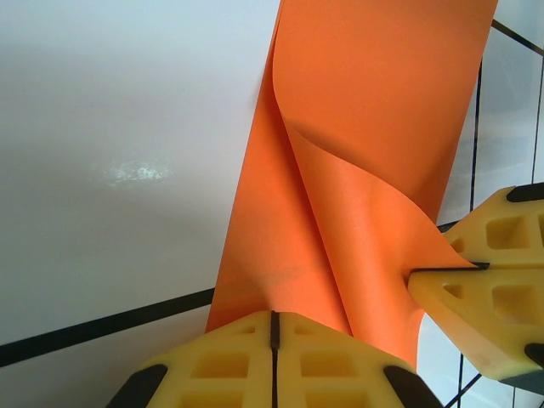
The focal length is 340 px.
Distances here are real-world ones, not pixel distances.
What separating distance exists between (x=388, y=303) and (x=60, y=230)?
0.309 ft

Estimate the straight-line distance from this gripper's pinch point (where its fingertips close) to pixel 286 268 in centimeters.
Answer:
1.7

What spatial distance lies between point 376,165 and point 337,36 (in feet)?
0.146

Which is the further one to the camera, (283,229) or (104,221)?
(283,229)

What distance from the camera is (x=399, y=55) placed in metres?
0.122

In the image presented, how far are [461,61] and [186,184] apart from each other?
0.470 feet

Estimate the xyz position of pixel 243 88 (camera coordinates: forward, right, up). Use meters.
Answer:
(0.084, -0.007, 0.029)

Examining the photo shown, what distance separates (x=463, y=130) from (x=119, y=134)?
155 mm

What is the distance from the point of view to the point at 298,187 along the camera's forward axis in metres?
0.097

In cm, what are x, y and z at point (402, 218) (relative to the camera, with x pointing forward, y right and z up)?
(9.7, 3.8, -0.4)

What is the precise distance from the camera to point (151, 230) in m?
0.073

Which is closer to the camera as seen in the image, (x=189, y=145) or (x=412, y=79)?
(x=189, y=145)

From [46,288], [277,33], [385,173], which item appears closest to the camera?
[46,288]

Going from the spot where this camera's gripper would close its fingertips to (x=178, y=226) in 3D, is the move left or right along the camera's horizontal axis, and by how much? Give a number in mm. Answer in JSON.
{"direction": "left", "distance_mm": 22}

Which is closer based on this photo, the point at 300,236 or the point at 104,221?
the point at 104,221

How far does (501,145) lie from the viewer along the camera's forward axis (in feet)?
0.629

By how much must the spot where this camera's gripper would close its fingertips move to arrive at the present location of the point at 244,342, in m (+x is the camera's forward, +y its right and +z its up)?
(-0.020, -0.007, 0.004)

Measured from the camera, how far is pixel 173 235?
0.076 m

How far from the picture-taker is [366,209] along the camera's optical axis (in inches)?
3.55

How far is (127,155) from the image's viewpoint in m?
0.069

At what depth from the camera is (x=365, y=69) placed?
11.1cm

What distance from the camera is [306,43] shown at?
3.71 inches

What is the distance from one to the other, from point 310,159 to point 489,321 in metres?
0.066

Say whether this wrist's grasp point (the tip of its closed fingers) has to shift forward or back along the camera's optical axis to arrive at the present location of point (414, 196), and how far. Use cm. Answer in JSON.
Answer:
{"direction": "forward", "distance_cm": 4.4}

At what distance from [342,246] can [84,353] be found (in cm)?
6.7

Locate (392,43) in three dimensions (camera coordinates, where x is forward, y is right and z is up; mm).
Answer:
(119, 43, 58)

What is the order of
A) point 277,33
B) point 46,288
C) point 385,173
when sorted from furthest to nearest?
1. point 385,173
2. point 277,33
3. point 46,288
